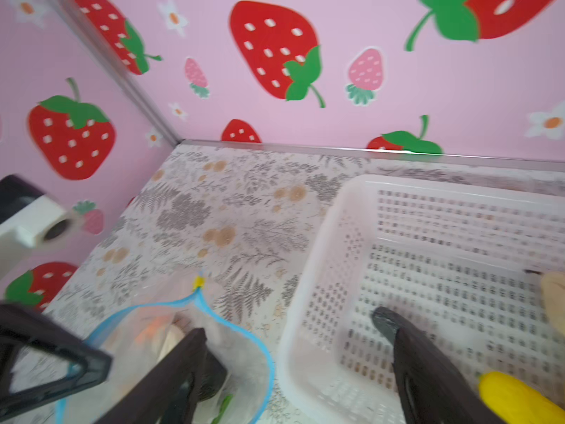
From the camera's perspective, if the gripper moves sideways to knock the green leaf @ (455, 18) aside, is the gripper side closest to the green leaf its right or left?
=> Right
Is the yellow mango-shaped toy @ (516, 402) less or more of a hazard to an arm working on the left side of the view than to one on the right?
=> Less
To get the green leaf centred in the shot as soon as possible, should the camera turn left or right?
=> Right
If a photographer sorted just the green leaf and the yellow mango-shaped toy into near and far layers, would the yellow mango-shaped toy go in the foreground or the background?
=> The foreground
